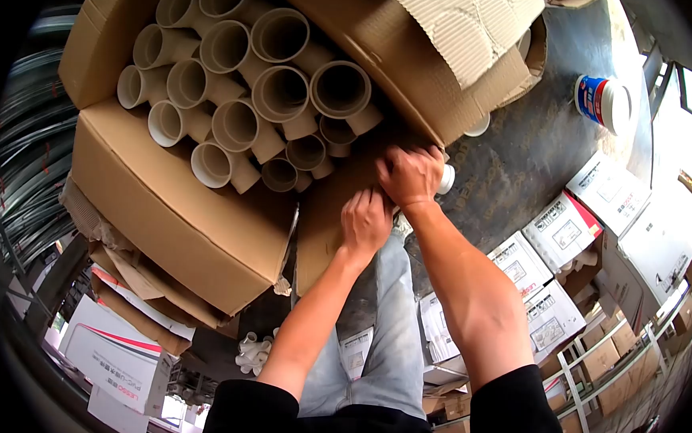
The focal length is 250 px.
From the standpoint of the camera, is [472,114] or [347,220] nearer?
[472,114]

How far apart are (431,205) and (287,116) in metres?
0.33

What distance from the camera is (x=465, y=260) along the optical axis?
0.26m

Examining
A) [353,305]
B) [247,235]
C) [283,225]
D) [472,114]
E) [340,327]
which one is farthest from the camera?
[340,327]

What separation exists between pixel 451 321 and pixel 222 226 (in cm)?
49.6

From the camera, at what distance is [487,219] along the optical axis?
1032mm

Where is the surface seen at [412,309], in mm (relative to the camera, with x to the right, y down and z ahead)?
(180, 257, 622)

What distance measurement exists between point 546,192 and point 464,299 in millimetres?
1156

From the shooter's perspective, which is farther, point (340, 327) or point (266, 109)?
point (340, 327)

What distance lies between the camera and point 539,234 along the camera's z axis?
3.055 feet

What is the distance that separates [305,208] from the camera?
2.695 ft

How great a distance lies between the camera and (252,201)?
640 mm

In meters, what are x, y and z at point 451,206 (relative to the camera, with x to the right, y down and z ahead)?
(0.461, -0.045, 1.007)

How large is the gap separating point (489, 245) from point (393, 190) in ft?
3.35

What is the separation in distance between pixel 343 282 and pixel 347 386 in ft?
0.92

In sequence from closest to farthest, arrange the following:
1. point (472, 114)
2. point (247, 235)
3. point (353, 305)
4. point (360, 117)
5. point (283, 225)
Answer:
point (472, 114), point (360, 117), point (247, 235), point (283, 225), point (353, 305)

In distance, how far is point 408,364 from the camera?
496 millimetres

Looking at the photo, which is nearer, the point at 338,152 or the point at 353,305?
the point at 338,152

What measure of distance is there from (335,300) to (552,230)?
112.6cm

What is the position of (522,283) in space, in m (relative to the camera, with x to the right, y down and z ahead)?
(0.816, 0.315, 0.890)

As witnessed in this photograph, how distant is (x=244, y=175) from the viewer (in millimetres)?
600

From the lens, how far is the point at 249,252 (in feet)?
1.78

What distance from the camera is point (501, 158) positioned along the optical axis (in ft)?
2.87
